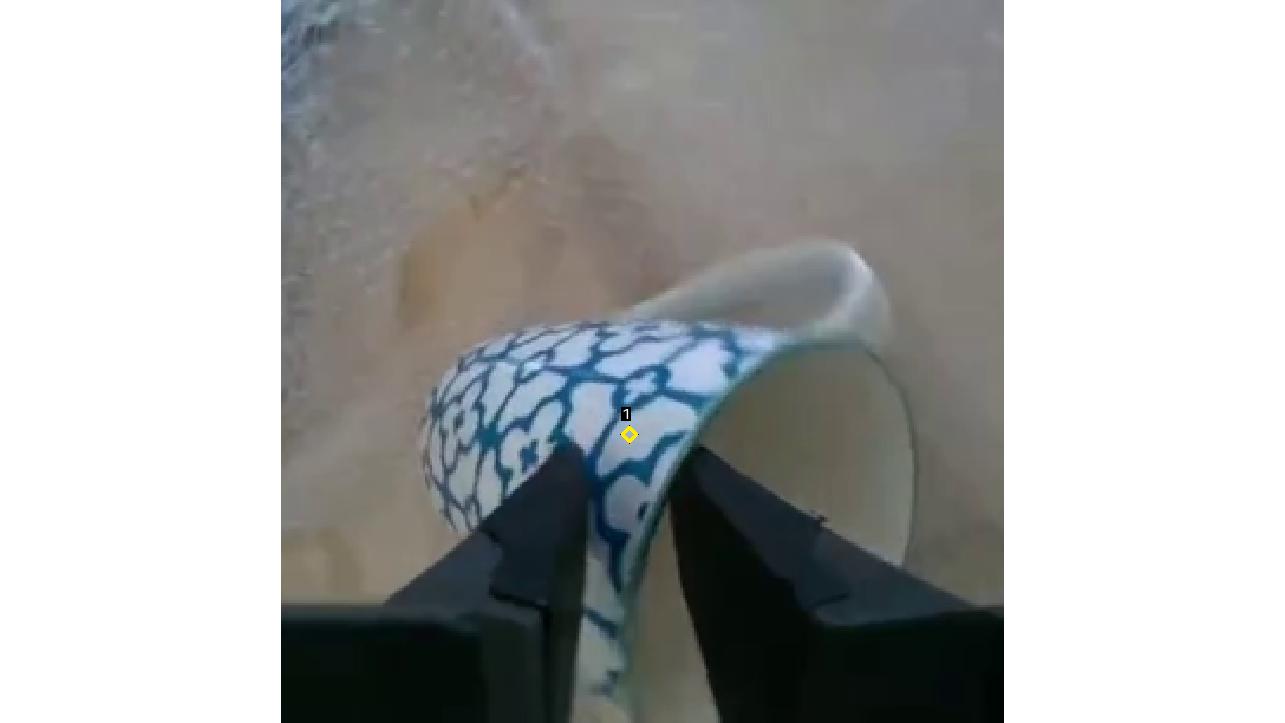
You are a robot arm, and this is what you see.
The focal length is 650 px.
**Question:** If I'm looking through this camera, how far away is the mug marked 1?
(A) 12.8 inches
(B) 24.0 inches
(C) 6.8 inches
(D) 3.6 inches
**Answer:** D

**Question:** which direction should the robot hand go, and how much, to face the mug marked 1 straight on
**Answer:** 0.1 inches to the left, 0.6 inches up.

